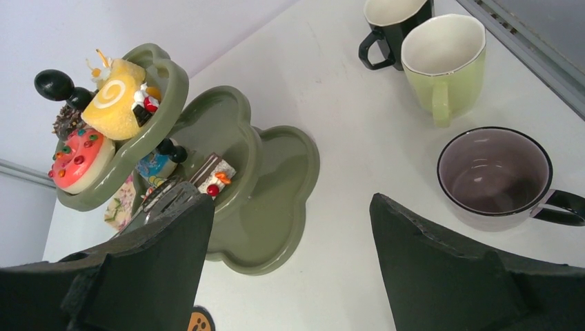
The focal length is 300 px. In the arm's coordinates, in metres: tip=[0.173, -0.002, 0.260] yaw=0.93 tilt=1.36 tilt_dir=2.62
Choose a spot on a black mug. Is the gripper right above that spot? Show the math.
Black mug: at (394, 16)
Spot straight below the gripper: (394, 259)
Offset right in the picture: about 0.058 m
Offset up in the picture: about 0.284 m
Picture right, in the arm's axes = (cos(yaw), sin(yaw)) = (cos(0.93), sin(0.93)) = (0.598, 0.802)
Picture up, in the arm's axes = (-sin(yaw), cos(yaw)) = (-0.802, 0.598)
Move = offset right * picture right + offset up * picture up = 0.058 * (0.598, 0.802) + 0.284 * (-0.802, 0.598) = (-0.193, 0.216) m
Target = tip + move = (0.173, -0.002) + (-0.193, 0.216) = (-0.020, 0.214) m
Length of the move = sqrt((-0.193)^2 + 0.216^2) = 0.290 m
Lined up (within 0.02 m)? 0.290 >= 0.02, so no
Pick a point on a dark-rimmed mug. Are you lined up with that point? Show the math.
Dark-rimmed mug: at (494, 167)
Spot straight below the gripper: (394, 259)
Offset right in the picture: about 0.124 m
Offset up in the picture: about 0.088 m
Picture right, in the arm's axes = (cos(yaw), sin(yaw)) = (cos(0.93), sin(0.93)) = (0.598, 0.802)
Picture up, in the arm's axes = (-sin(yaw), cos(yaw)) = (-0.802, 0.598)
Move = offset right * picture right + offset up * picture up = 0.124 * (0.598, 0.802) + 0.088 * (-0.802, 0.598) = (0.004, 0.152) m
Target = tip + move = (0.173, -0.002) + (0.004, 0.152) = (0.177, 0.150) m
Length of the move = sqrt(0.004^2 + 0.152^2) = 0.152 m
Lined up (within 0.02 m)? 0.152 >= 0.02, so no
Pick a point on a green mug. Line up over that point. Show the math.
Green mug: at (443, 45)
Spot straight below the gripper: (394, 259)
Offset right in the picture: about 0.104 m
Offset up in the picture: about 0.227 m
Picture right, in the arm's axes = (cos(yaw), sin(yaw)) = (cos(0.93), sin(0.93)) = (0.598, 0.802)
Picture up, in the arm's axes = (-sin(yaw), cos(yaw)) = (-0.802, 0.598)
Move = offset right * picture right + offset up * picture up = 0.104 * (0.598, 0.802) + 0.227 * (-0.802, 0.598) = (-0.120, 0.219) m
Target = tip + move = (0.173, -0.002) + (-0.120, 0.219) = (0.053, 0.217) m
Length of the move = sqrt((-0.120)^2 + 0.219^2) = 0.250 m
Lined up already (within 0.02 m)? 0.250 >= 0.02, so no
